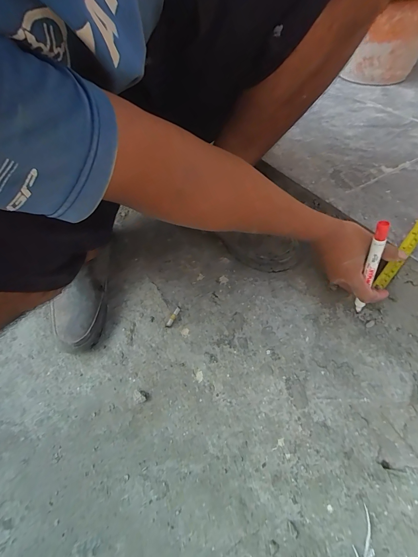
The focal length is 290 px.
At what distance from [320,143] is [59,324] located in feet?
2.08

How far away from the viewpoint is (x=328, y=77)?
38.2cm

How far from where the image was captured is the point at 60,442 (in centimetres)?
45.3

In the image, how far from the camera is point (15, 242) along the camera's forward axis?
0.19 meters

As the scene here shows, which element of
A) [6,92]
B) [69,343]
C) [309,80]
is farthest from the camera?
[69,343]

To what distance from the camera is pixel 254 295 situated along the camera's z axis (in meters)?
0.52

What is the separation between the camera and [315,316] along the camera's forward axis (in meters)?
0.50

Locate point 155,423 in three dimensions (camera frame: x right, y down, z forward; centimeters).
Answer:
(-8.4, 22.9, 46.5)

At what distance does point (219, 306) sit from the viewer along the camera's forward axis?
1.717ft

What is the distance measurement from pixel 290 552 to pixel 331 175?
58.3cm

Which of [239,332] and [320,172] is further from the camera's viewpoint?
[320,172]

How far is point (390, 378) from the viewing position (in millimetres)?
460

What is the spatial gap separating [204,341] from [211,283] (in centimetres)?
10.8

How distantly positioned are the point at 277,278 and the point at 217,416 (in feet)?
0.83

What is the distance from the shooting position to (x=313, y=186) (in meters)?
0.53

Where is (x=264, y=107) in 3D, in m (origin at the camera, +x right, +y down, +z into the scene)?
(0.074, -0.229, 0.393)

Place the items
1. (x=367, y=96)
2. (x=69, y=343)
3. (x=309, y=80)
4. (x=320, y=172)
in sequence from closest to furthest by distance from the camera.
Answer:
(x=309, y=80) → (x=69, y=343) → (x=320, y=172) → (x=367, y=96)

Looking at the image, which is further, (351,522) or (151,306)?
(151,306)

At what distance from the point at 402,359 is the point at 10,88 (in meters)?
0.57

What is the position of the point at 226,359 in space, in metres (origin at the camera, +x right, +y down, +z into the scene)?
(0.029, 0.134, 0.486)

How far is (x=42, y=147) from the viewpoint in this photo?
0.17 metres

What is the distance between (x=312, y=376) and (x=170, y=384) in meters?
0.23

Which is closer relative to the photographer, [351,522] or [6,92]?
[6,92]
